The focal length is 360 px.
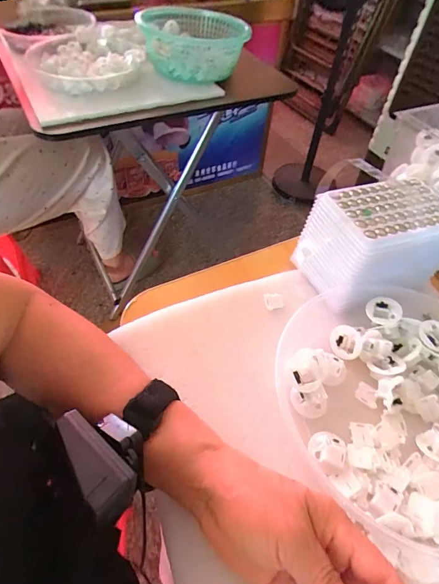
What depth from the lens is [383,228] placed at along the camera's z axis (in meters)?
0.345

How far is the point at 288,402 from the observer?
0.320 meters

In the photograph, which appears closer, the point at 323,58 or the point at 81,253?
the point at 81,253

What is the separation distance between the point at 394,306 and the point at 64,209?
88.6 centimetres

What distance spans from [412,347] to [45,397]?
32.8 centimetres

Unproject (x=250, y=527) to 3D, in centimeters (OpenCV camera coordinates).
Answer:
(1.8, 14.0, 21.6)

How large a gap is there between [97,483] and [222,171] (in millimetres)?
1525

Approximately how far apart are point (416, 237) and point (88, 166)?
861mm

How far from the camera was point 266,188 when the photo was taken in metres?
1.677

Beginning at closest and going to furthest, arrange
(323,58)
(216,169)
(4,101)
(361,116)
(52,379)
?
(52,379)
(4,101)
(216,169)
(361,116)
(323,58)

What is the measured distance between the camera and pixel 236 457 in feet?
0.810

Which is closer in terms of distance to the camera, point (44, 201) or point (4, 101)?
point (44, 201)

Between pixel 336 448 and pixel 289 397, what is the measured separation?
0.056 m

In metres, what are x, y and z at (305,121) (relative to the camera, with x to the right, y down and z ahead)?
(0.506, -1.011, 2.136)

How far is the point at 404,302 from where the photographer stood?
387mm

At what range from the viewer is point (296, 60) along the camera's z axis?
2106 millimetres

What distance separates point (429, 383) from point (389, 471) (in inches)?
3.73

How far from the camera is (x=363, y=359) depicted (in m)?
0.350

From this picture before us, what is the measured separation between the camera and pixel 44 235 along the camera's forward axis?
138.5 cm

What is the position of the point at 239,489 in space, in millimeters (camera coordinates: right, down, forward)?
(12, 124, 227)

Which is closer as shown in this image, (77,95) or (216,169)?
(77,95)

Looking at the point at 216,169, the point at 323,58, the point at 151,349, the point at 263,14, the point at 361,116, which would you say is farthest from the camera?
the point at 323,58

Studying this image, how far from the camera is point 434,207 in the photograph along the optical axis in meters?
0.373
